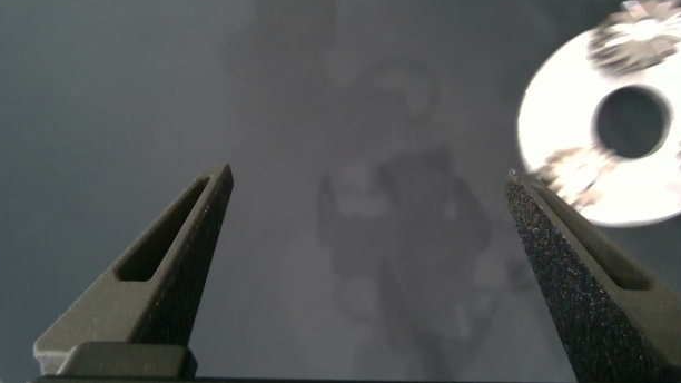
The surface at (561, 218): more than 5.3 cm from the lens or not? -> yes
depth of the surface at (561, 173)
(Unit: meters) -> around 0.256 m
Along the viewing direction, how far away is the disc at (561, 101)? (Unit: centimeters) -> around 24.9 cm
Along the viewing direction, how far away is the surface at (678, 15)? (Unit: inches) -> around 9.3 in
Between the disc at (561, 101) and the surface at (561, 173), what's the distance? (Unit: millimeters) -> around 50 mm
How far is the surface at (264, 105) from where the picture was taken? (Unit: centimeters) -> around 28.6 cm
